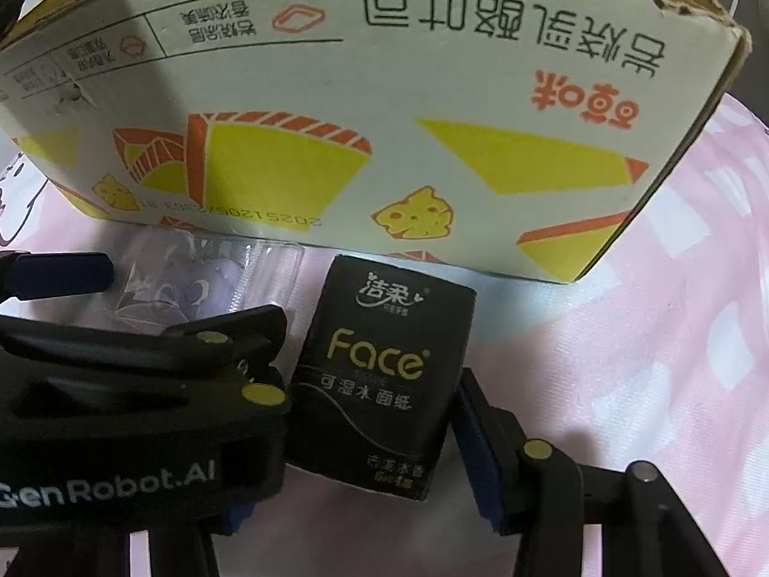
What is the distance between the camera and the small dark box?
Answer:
10.0cm
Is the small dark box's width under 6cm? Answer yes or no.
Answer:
yes
